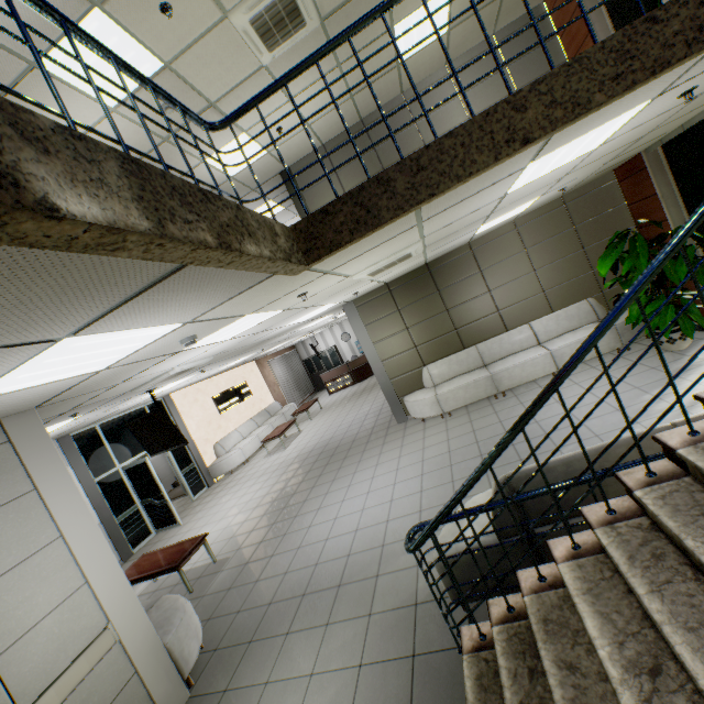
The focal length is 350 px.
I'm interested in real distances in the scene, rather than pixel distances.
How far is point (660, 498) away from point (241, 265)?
2649 millimetres

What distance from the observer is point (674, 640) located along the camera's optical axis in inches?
59.4

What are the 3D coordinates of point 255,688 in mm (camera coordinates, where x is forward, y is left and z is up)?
(3330, 911, -3179)

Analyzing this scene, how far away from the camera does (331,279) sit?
4.13m

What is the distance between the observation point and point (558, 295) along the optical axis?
7.63 meters

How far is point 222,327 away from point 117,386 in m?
1.87

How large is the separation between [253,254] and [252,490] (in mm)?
8709

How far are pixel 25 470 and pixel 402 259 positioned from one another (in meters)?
4.59

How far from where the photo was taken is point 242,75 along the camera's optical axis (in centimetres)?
527

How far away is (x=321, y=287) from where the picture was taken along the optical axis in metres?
4.35

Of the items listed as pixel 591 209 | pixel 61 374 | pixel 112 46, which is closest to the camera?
pixel 61 374

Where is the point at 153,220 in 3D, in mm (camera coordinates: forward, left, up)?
(1126, 635, 420)

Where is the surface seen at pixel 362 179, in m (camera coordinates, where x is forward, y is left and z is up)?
(8.10, -0.24, 3.96)

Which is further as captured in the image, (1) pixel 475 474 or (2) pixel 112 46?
(2) pixel 112 46

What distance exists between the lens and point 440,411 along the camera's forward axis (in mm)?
7746

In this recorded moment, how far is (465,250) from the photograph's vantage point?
788cm

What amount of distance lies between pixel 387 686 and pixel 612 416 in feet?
14.3

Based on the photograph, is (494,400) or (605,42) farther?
(494,400)

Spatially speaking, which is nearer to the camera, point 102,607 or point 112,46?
point 102,607

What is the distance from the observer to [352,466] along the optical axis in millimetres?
7527

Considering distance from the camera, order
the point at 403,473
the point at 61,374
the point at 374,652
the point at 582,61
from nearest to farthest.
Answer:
the point at 582,61, the point at 61,374, the point at 374,652, the point at 403,473

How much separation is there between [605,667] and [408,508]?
347cm

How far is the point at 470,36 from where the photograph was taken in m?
6.83
